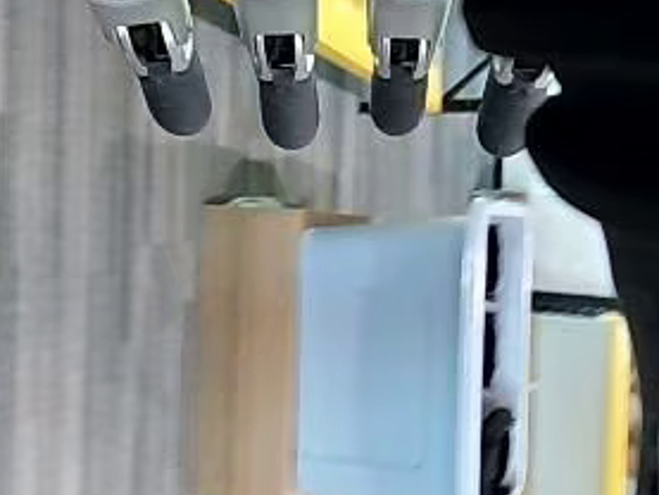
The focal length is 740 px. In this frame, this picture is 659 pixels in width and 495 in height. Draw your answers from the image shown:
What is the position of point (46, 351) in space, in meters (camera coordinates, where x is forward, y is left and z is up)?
(0.819, 0.312, -0.116)

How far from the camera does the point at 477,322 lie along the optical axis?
0.870m

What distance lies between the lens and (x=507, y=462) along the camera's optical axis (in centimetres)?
112.8

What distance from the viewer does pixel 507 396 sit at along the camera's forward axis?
1185 millimetres

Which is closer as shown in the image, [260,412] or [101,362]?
[101,362]

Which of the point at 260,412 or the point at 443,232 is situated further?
the point at 260,412

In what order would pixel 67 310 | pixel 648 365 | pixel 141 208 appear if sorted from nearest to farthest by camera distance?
pixel 648 365
pixel 67 310
pixel 141 208

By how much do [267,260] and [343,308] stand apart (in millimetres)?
129

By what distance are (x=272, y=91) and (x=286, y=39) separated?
2.2cm

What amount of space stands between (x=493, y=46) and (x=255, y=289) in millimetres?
963

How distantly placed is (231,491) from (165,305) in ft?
0.915

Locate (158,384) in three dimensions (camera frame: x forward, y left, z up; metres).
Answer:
(0.985, 0.228, -0.184)

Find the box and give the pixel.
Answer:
(391,384)

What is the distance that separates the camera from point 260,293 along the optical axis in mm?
1018

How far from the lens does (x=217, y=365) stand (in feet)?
3.424

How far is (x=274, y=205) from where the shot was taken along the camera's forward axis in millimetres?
1019

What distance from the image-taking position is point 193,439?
1.056 m

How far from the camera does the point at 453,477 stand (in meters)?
0.898
